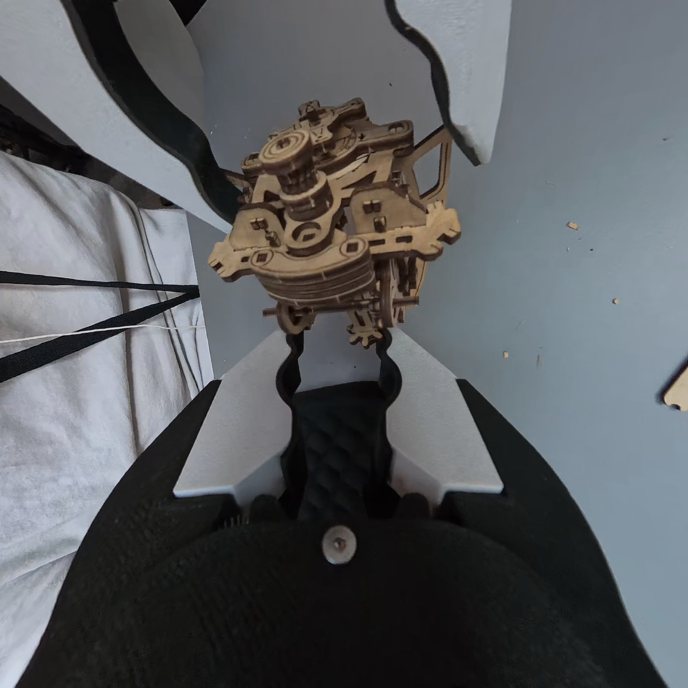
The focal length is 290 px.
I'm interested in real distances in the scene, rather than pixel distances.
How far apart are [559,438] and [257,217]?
0.523 feet

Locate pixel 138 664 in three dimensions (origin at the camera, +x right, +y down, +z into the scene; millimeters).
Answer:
(-27, 43, 38)

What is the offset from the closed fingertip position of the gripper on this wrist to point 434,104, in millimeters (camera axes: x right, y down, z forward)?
(52, -121, 9)

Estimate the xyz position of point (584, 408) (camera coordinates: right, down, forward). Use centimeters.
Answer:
(10.9, 2.9, 13.1)

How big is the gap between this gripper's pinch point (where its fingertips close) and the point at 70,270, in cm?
23.9

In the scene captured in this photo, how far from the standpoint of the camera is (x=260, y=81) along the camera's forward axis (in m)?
0.228

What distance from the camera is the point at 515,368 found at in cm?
14.5

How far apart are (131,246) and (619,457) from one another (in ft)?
1.284

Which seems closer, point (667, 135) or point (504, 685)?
point (504, 685)

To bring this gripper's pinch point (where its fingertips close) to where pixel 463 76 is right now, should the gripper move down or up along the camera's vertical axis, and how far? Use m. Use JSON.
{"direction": "up", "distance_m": 0.043}

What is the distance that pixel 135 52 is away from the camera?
7.2 cm

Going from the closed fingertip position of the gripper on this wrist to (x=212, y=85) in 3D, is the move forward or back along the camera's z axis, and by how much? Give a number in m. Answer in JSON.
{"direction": "forward", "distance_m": 0.104}

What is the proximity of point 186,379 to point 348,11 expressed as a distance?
0.310m

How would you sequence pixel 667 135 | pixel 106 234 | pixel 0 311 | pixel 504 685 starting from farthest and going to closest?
pixel 106 234, pixel 0 311, pixel 667 135, pixel 504 685

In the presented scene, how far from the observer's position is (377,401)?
0.164 m

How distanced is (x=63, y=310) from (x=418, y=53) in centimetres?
30.8

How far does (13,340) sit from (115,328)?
56mm

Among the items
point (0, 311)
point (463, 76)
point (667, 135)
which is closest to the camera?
point (463, 76)

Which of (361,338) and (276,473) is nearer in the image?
(276,473)

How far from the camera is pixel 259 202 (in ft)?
0.279

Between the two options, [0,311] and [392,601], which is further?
[0,311]

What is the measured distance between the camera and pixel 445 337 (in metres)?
0.162

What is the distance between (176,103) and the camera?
0.275 ft

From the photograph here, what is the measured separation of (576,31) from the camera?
0.130 m

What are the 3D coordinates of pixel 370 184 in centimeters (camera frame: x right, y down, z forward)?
(0.7, -4.4, 7.9)

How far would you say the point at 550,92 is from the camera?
135 millimetres

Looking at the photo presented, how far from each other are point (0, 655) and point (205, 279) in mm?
280
